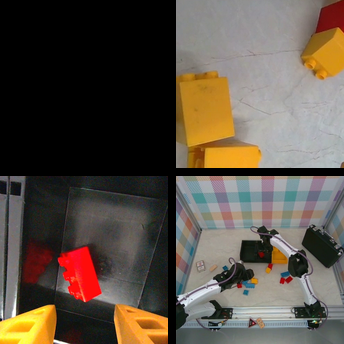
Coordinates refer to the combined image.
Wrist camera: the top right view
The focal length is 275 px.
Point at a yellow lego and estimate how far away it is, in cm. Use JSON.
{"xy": [328, 52], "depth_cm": 23.5}
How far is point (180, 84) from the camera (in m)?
0.160
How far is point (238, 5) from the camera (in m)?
0.221
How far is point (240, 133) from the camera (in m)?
0.212
